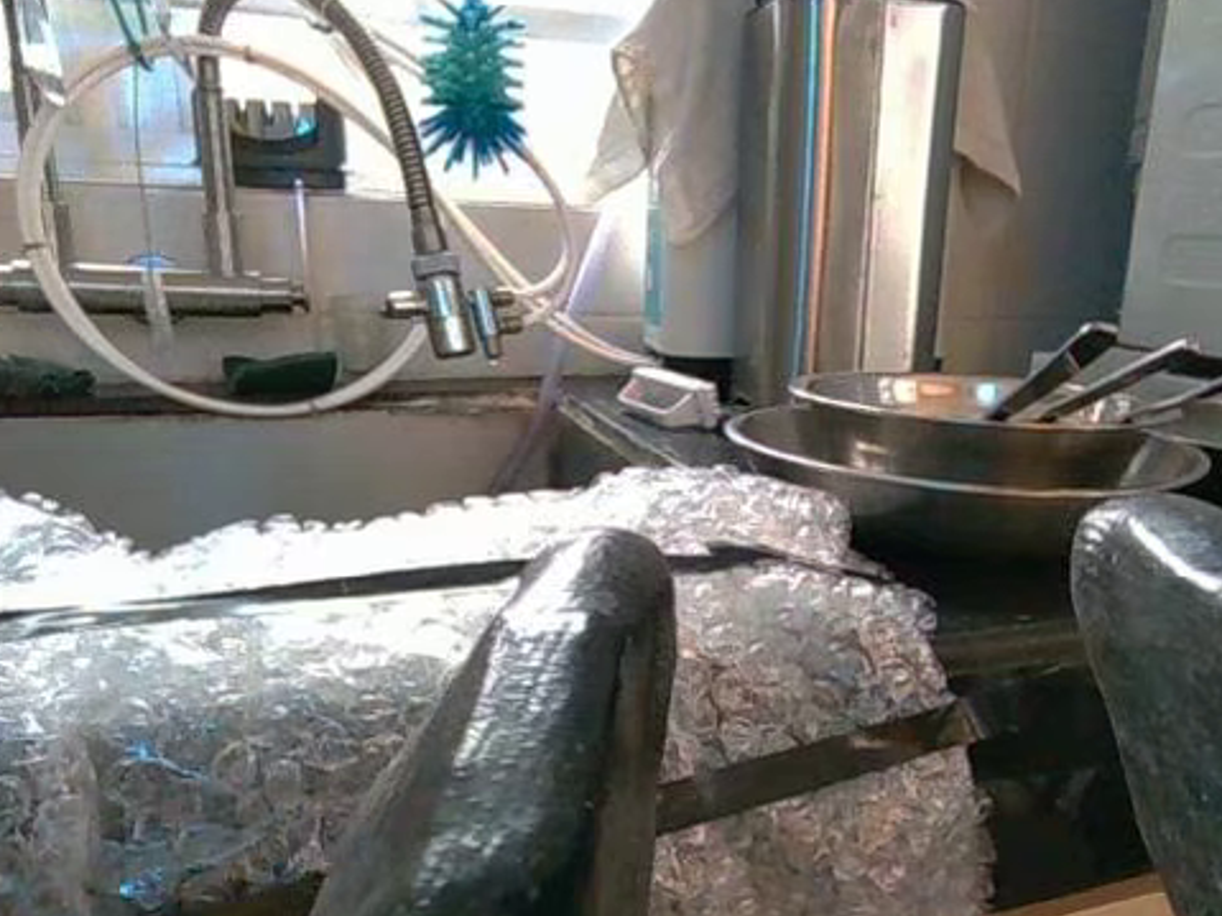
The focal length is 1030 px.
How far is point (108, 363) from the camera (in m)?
0.641
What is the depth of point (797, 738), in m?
0.252
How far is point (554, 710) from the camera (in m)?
0.065
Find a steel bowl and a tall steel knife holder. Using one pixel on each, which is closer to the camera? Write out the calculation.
Steel bowl: at (960, 514), depth ~ 33.6 cm
Tall steel knife holder: at (853, 67), depth ~ 54.1 cm
Depths: 33.6 < 54.1
Closer: steel bowl
